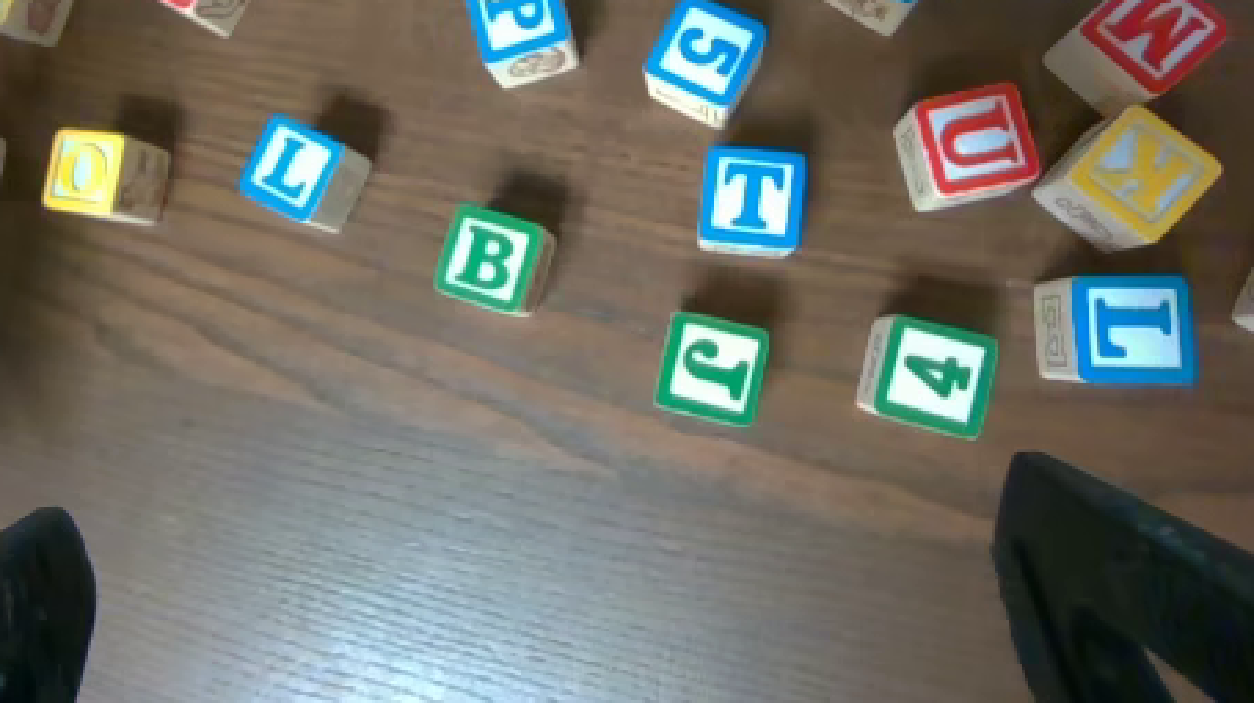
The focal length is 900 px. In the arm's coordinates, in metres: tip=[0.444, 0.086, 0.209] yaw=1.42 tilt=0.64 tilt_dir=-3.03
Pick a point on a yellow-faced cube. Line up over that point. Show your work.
Yellow-faced cube: pixel (108, 166)
Going straight down, the gripper lands at: (634, 447)
Offset right in the image ≈ -0.186 m
Offset up in the image ≈ 0.097 m
Image right, in the arm's axes = (cos(yaw), sin(yaw)) = (cos(1.42), sin(1.42)) = (0.150, 0.989)
Image up, in the arm's axes = (-sin(yaw), cos(yaw)) = (-0.989, 0.150)
Move = offset right * image right + offset up * image up = -0.186 * (0.150, 0.989) + 0.097 * (-0.989, 0.150) = (-0.124, -0.169) m
New position = tip + move = (0.444, 0.086) + (-0.124, -0.169) = (0.320, -0.083) m
Length of the move = sqrt((-0.124)^2 + (-0.169)^2) = 0.210 m
Lined up before moving (within 0.02 m)? 0.210 >= 0.02, so no
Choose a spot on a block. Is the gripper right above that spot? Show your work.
Block: pixel (1136, 175)
Going straight down, the gripper lands at: (634, 447)
Offset right in the image ≈ 0.147 m
Offset up in the image ≈ 0.081 m
Image right, in the arm's axes = (cos(yaw), sin(yaw)) = (cos(1.42), sin(1.42)) = (0.150, 0.989)
Image up, in the arm's axes = (-sin(yaw), cos(yaw)) = (-0.989, 0.150)
Move = offset right * image right + offset up * image up = 0.147 * (0.150, 0.989) + 0.081 * (-0.989, 0.150) = (-0.058, 0.158) m
New position = tip + move = (0.444, 0.086) + (-0.058, 0.158) = (0.386, 0.244) m
Length of the move = sqrt((-0.058)^2 + 0.158^2) = 0.168 m
Lined up (within 0.02 m)? 0.168 >= 0.02, so no
